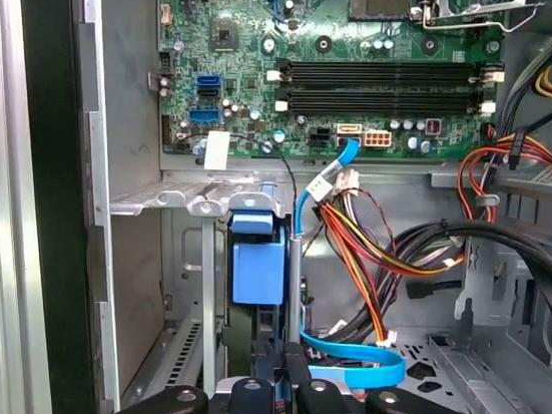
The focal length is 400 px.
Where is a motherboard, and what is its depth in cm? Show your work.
Position in the image: (299, 56)
Opposite edges: (160, 60), (499, 60)
Size in pixels = 499 - 160 = 339 px
Real size ≈ 24.3 cm
Depth = focal length × real size / size in pixels = 400 × 24.3 / 339 = 28.7 cm
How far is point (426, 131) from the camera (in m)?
0.284
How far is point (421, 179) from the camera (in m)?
0.306
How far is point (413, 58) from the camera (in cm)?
28.3
